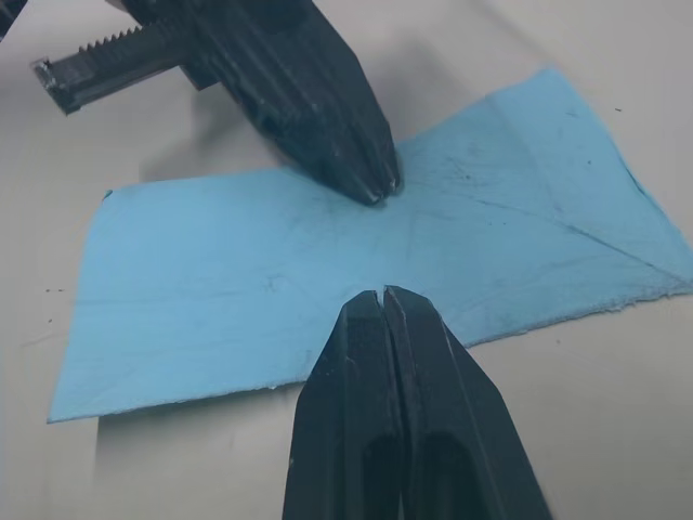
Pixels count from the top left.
Locate the sheet and estimate the distance from the camera (mm). Answer N/A if you can't see it.
217,271, 113 mm

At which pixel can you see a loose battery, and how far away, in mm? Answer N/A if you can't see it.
N/A

